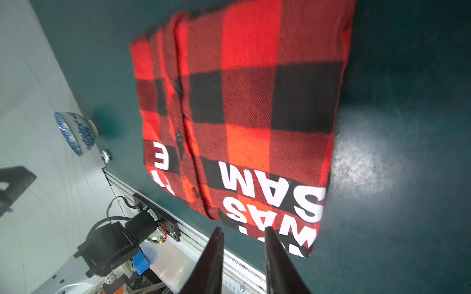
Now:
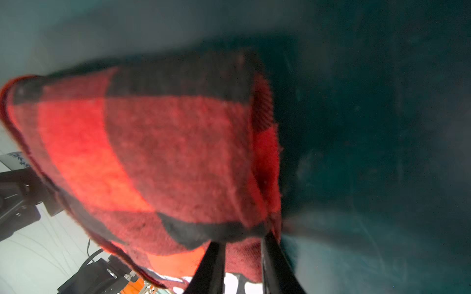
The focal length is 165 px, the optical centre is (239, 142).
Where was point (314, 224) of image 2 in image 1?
[360, 111]
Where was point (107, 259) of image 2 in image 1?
[124, 223]
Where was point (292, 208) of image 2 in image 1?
[347, 101]
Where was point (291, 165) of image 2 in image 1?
[354, 62]
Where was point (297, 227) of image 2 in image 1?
[347, 120]
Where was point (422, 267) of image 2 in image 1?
[429, 123]
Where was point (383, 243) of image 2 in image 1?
[406, 110]
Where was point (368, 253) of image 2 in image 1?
[396, 126]
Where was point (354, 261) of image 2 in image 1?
[385, 139]
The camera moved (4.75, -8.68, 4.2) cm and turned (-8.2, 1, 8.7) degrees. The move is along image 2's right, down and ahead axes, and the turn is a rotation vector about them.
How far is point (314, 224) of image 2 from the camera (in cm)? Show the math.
Same point in image 1: (360, 111)
Lens distortion: small, but non-square pixels can throw off triangulation
Depth ≈ 7.6 cm
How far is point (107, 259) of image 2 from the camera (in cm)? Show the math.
Same point in image 1: (124, 223)
Lens distortion: small, but non-square pixels can throw off triangulation
Depth ≈ 38.4 cm
